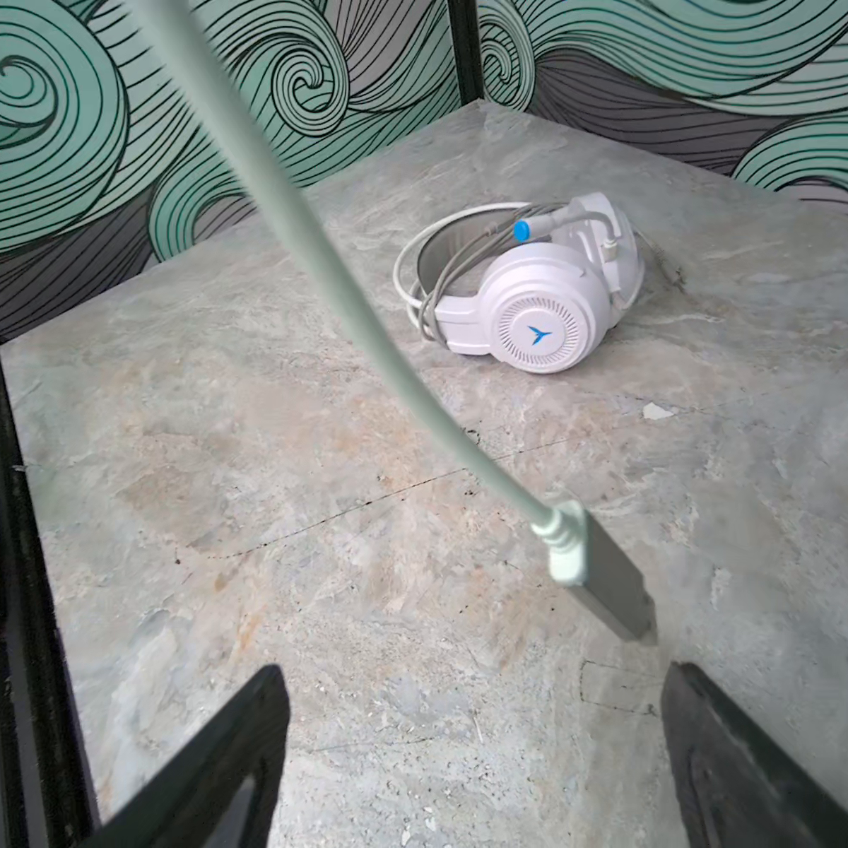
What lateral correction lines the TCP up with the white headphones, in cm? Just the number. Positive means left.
-6.2

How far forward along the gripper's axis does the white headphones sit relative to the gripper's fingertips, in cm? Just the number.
26.1

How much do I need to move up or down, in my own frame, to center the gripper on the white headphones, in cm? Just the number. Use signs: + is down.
-1.6

